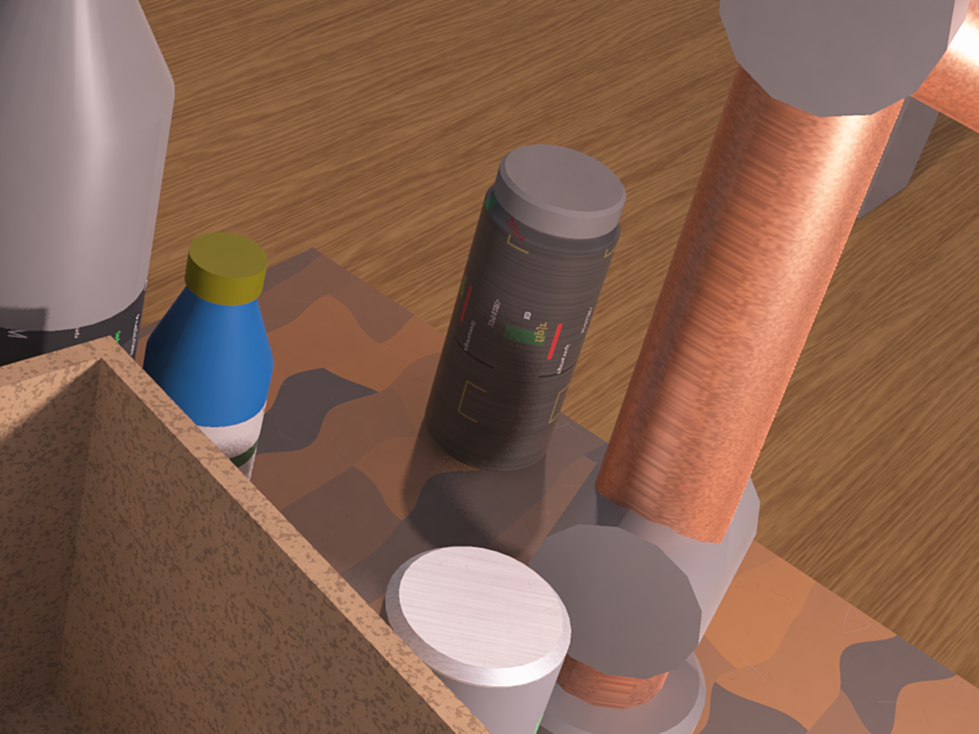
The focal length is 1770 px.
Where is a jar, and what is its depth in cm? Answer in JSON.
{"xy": [524, 306], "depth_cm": 79.8}
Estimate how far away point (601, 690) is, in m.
0.702
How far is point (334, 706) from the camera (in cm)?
54.1
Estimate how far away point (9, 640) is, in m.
0.649
